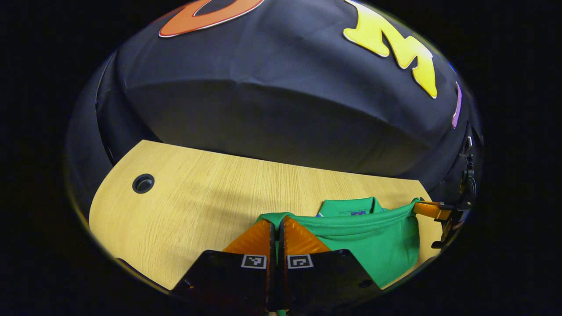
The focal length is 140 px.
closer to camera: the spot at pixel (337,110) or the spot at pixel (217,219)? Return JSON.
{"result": "spot at pixel (217,219)"}
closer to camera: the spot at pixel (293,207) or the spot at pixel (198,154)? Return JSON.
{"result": "spot at pixel (293,207)"}
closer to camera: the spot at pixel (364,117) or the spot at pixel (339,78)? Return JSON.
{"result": "spot at pixel (339,78)"}
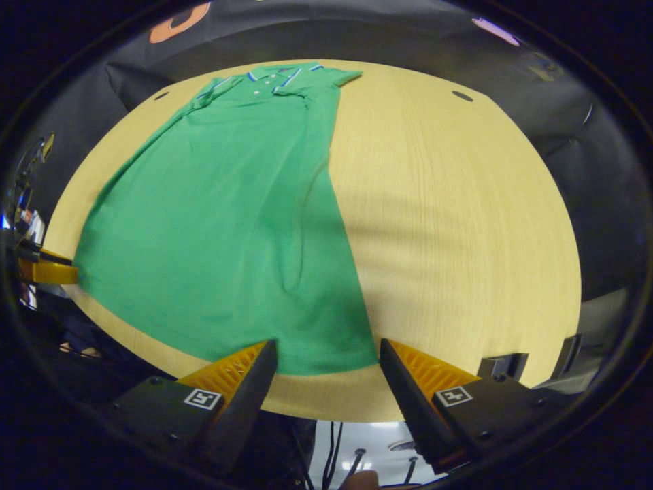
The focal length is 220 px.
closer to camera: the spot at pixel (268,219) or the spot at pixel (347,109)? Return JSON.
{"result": "spot at pixel (268,219)"}
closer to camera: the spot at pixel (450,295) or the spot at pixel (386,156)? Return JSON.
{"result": "spot at pixel (450,295)"}
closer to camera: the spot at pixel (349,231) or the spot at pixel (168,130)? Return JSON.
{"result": "spot at pixel (349,231)"}
